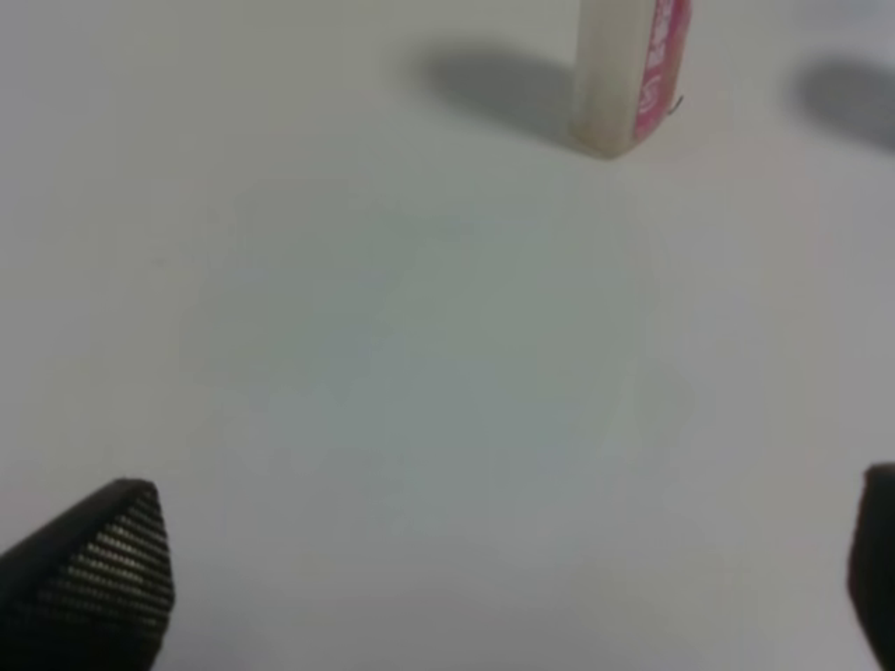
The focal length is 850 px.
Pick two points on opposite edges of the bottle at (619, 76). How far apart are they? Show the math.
Actual size ≈ 5.4 cm
Endpoints: (575, 72), (675, 81)
Size in pixels = √((675 − 575)² + (81 − 72)²) = 100 px
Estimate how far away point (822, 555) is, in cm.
32.1
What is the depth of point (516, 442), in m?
0.36
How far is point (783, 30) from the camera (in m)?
0.54
